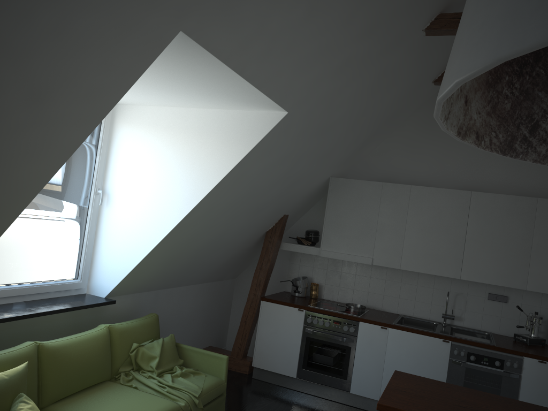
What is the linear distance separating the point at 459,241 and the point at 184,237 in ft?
9.09

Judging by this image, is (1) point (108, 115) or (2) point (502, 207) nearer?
(1) point (108, 115)

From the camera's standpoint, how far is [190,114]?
378cm

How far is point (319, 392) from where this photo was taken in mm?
5019

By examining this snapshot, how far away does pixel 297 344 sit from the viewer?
5.09 meters

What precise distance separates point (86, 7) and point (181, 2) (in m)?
0.42

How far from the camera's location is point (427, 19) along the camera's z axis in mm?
3769

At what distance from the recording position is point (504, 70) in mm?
713

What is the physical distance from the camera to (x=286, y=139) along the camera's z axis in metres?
3.82

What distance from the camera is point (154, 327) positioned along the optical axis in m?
4.07

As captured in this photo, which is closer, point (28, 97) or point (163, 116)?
point (28, 97)

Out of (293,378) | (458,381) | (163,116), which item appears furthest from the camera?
(293,378)

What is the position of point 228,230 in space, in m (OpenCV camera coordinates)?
(-0.45, 0.25, 4.62)

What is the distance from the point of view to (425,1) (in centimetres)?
350

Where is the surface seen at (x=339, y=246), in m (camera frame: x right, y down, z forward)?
(0.73, 0.46, 5.30)

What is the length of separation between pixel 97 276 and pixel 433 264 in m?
3.27

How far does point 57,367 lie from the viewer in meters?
3.04

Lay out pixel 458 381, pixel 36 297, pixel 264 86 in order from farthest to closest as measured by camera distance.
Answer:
pixel 458 381
pixel 36 297
pixel 264 86

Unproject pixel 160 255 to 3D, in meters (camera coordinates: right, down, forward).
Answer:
(-0.96, 0.42, 4.01)

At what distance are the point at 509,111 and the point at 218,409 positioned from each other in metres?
3.71

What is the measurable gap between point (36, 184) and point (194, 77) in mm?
1110

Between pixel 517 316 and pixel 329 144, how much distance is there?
8.95ft

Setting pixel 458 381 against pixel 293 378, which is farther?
pixel 293 378
